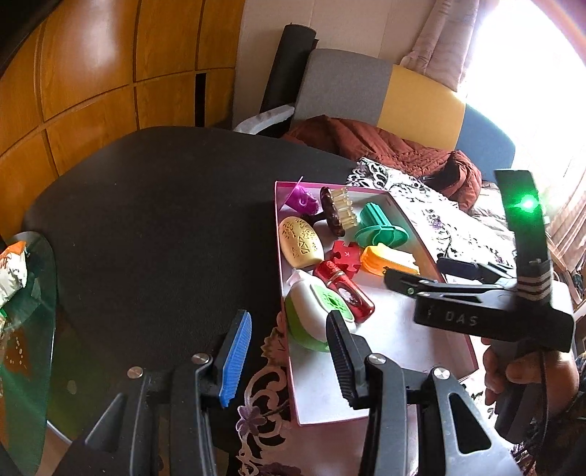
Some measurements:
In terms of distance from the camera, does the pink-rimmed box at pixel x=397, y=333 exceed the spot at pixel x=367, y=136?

No

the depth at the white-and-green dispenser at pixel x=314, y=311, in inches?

Approximately 6.0 inches

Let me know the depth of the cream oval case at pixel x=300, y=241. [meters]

Approximately 0.235 meters

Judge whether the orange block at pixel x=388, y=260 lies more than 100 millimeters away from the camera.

Yes

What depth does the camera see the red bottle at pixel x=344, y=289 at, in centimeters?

Approximately 20.7 centimeters

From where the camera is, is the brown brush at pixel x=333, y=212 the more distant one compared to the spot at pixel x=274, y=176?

No

